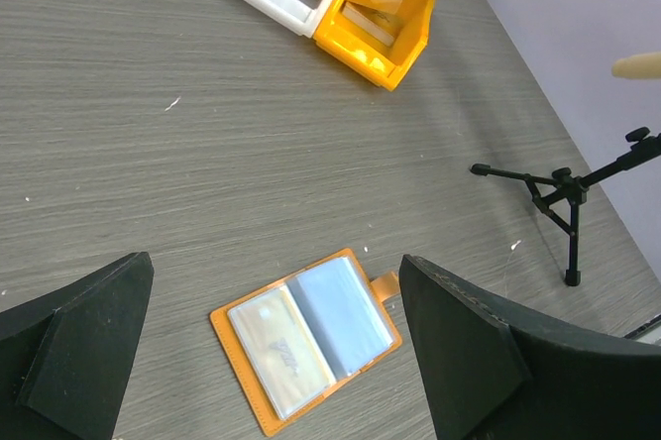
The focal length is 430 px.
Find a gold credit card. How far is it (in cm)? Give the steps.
Location: (286, 358)
Endpoints: (256, 296), (308, 402)
Apparent span = √((308 − 256)² + (402 − 296)²) = 118 px
Physical span ≈ 9.3 cm
Distance = focal length × physical span ÷ apparent span = 430 × 9.3 ÷ 118 = 33.9 cm
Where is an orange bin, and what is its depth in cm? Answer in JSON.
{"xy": [380, 60], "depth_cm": 51.4}
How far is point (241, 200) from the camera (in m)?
0.403
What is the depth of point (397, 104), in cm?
56.3
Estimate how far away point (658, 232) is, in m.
0.666
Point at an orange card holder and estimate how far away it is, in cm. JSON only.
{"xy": [383, 285], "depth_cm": 42.2}
